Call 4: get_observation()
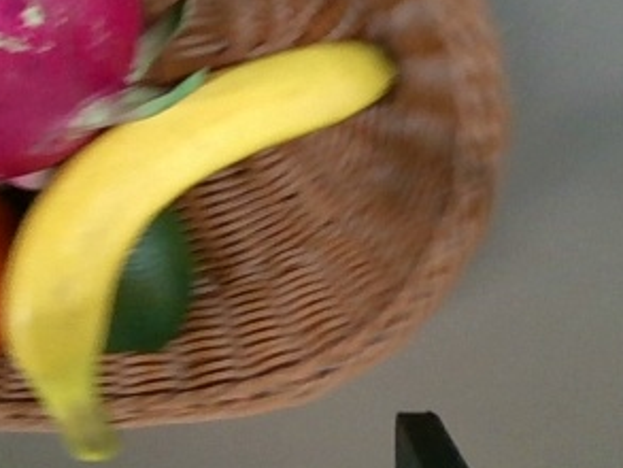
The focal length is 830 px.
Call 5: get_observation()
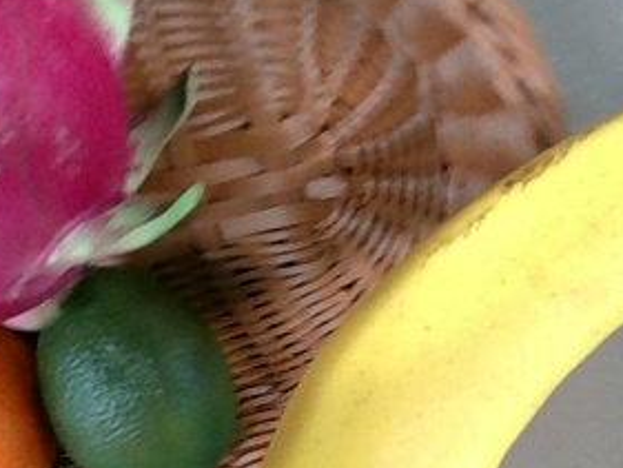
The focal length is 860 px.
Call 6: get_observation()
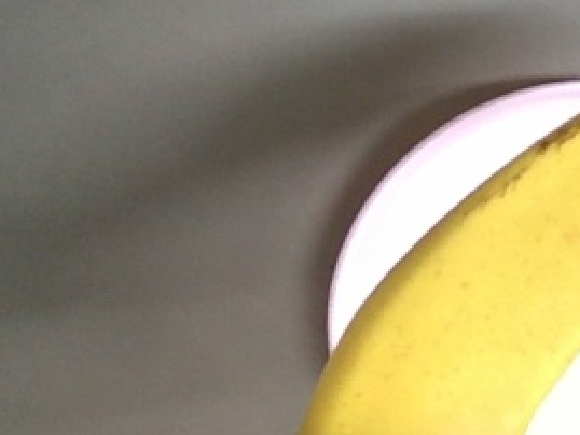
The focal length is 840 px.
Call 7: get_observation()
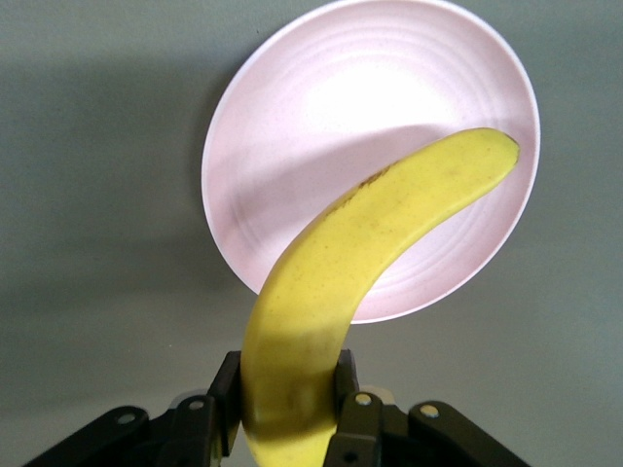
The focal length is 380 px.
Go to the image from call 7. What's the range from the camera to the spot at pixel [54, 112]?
About 199 mm from the camera.
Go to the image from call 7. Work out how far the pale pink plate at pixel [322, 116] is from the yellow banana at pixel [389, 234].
approx 99 mm
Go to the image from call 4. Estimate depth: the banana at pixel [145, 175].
281 mm from the camera.
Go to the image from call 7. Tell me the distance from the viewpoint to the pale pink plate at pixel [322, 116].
Estimated at 210 mm.
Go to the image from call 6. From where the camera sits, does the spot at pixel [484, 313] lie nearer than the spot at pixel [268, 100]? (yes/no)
Yes.
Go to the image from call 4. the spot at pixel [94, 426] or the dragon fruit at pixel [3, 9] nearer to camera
The dragon fruit at pixel [3, 9], I think.
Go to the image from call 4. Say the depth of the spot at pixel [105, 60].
It's 257 mm away.
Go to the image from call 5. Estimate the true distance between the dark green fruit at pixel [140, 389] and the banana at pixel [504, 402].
Somewhere around 164 mm.
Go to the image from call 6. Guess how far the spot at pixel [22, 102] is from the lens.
Roughly 324 mm.
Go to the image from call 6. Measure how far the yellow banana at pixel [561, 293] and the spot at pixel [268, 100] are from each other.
About 207 mm, straight-line.
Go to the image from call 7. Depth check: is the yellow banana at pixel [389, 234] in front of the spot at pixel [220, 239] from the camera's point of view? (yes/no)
Yes.
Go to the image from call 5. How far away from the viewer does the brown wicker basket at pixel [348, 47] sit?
298 mm from the camera.
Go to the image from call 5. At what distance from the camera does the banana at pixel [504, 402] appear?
It's 134 mm away.
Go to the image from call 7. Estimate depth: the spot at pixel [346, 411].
Around 112 mm.
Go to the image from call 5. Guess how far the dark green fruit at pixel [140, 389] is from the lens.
It's 274 mm away.
